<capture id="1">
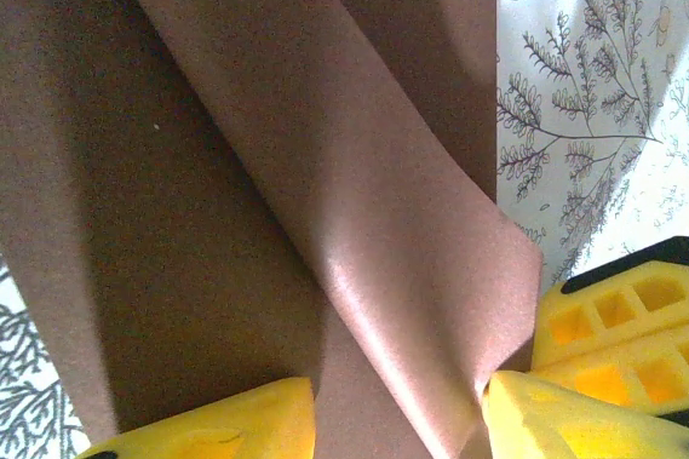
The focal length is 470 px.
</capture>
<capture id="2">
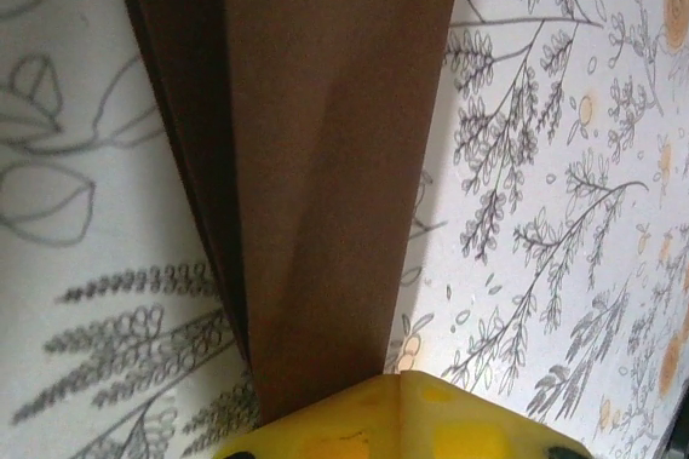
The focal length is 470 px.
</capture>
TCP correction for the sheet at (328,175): left 1.2 centimetres, up 4.6 centimetres
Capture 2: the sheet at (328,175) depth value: 7.5 centimetres
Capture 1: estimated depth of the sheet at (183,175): 7.0 centimetres
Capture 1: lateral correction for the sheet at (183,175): left
